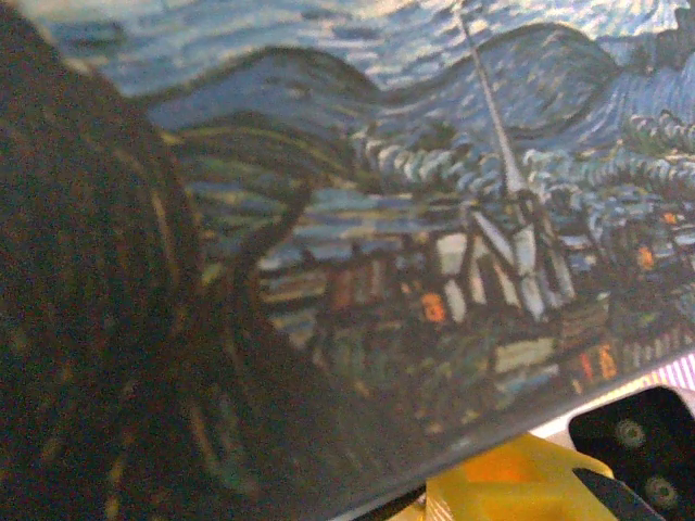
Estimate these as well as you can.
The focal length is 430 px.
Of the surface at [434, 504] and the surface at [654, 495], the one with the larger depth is the surface at [654, 495].
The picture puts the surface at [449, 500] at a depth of 0.056 m.
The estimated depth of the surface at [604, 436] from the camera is 0.153 m.
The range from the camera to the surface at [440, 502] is 0.057 m.
